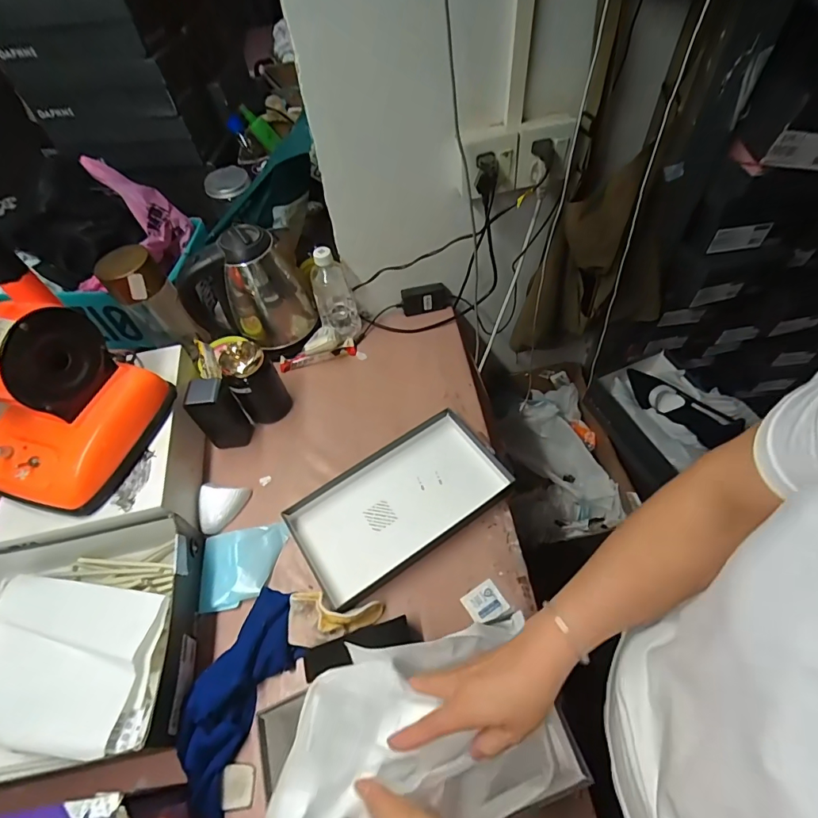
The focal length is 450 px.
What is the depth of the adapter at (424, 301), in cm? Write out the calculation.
Edge pixels: (401, 306), (453, 295)
Real size ≈ 10.4 cm
Size in the image = sqrt((453 - 401)^2 + (306 - 295)^2) = 53 px
Distance = focal length * real size / size in the image = 450 * 10.4 / 53 = 88.3 cm
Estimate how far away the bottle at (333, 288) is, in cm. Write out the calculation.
Edge pixels: (318, 246), (347, 340)
Real size ≈ 17.8 cm
Size in the image = sqrt((347 - 318)^2 + (340 - 246)^2) = 98 px
Distance = focal length * real size / size in the image = 450 * 17.8 / 98 = 81.7 cm
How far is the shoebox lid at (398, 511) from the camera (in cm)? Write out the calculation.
Edge pixels: (308, 565), (486, 447)
Real size ≈ 31.9 cm
Size in the image = sqrt((486 - 308)^2 + (565 - 447)^2) = 214 px
Distance = focal length * real size / size in the image = 450 * 31.9 / 214 = 67.1 cm
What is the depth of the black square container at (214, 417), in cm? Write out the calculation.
Edge pixels: (194, 378), (241, 447)
Real size ≈ 13.1 cm
Size in the image = sqrt((241 - 194)^2 + (447 - 378)^2) = 83 px
Distance = focal length * real size / size in the image = 450 * 13.1 / 83 = 71.0 cm
